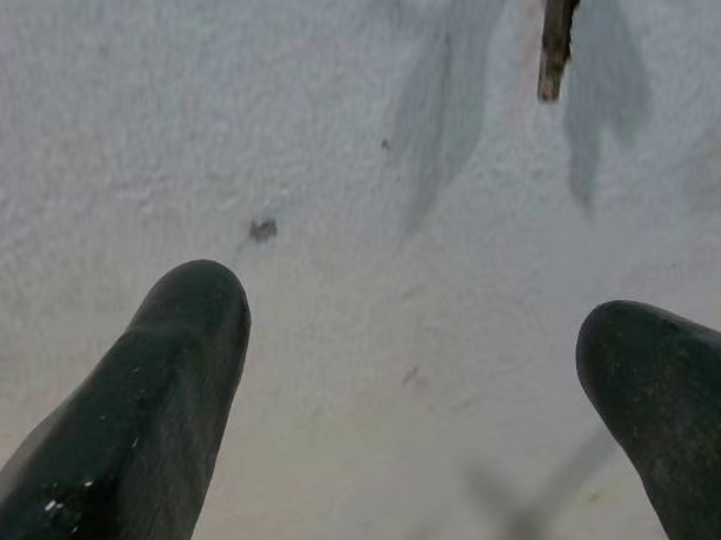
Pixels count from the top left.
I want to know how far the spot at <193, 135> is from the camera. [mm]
150 millimetres
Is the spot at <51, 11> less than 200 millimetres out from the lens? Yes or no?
Yes
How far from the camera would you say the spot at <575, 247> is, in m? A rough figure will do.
0.20 metres
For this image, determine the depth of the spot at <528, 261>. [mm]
195 millimetres
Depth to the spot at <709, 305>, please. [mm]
224 millimetres
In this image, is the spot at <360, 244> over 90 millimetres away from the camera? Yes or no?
Yes
